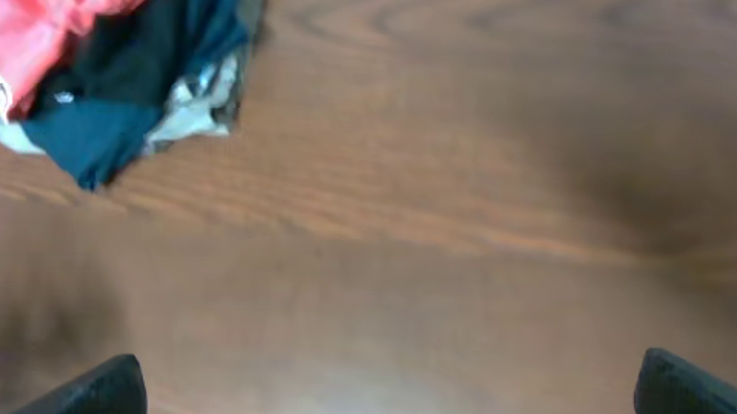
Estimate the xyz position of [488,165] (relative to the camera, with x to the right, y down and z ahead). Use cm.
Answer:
(11.1, -3.8, 45.7)

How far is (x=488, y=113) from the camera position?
47.5 centimetres

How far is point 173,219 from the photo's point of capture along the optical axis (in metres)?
0.509

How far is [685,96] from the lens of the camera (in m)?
0.438

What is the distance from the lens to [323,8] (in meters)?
0.561

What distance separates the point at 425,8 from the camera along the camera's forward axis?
0.531 meters

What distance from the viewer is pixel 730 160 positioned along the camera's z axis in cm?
41.1

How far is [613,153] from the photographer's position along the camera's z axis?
43.6cm

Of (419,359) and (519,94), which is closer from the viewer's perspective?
(419,359)

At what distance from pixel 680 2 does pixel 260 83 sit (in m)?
0.430

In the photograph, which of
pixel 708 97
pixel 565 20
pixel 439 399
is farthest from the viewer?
pixel 565 20

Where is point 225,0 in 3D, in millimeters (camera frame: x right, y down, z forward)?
(-147, -213, 520)

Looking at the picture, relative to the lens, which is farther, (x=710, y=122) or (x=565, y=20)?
(x=565, y=20)

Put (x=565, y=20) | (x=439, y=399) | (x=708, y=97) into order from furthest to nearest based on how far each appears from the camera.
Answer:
(x=565, y=20) → (x=708, y=97) → (x=439, y=399)

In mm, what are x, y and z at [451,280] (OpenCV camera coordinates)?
(72, 64, 428)

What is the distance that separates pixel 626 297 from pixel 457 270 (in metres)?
0.137

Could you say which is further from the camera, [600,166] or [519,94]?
[519,94]

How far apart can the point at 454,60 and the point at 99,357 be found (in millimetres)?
447

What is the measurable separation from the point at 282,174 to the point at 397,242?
13.8 cm

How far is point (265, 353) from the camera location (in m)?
0.441

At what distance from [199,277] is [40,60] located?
0.239 meters

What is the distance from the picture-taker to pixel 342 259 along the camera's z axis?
456 millimetres

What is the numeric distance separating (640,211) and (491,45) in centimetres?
21.6
